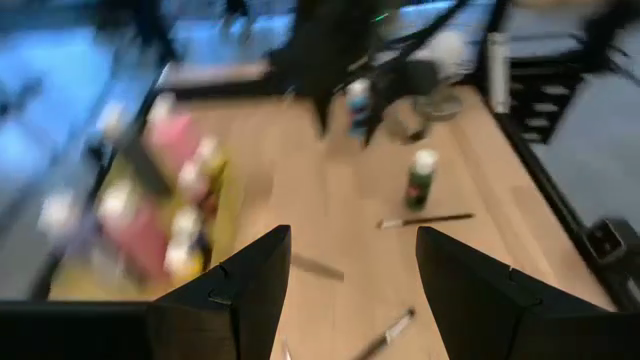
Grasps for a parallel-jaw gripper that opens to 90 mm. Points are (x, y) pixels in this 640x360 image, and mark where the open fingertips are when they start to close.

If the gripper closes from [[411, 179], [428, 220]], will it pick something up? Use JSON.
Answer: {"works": false, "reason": "finger_hits_object"}

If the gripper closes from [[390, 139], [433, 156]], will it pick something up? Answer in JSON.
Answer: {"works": false, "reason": "misses"}

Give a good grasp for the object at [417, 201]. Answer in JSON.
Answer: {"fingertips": [[402, 169], [440, 177]]}

